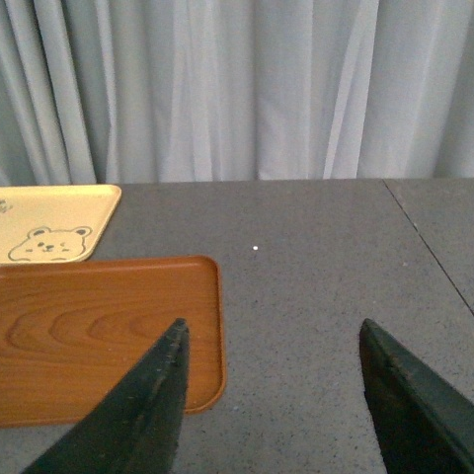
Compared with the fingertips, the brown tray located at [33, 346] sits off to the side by 9in to the left.
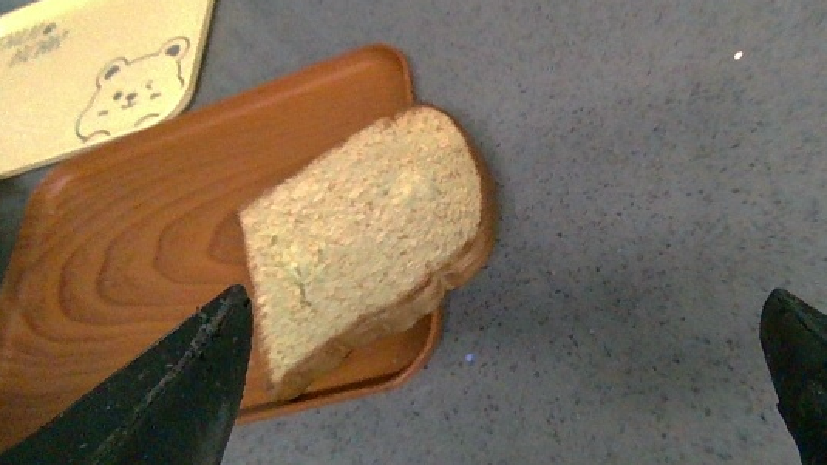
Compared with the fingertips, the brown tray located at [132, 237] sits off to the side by 9in to the left.
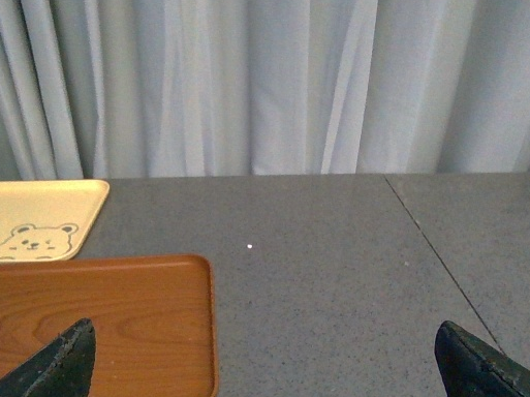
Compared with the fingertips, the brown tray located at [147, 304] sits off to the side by 4in to the left.
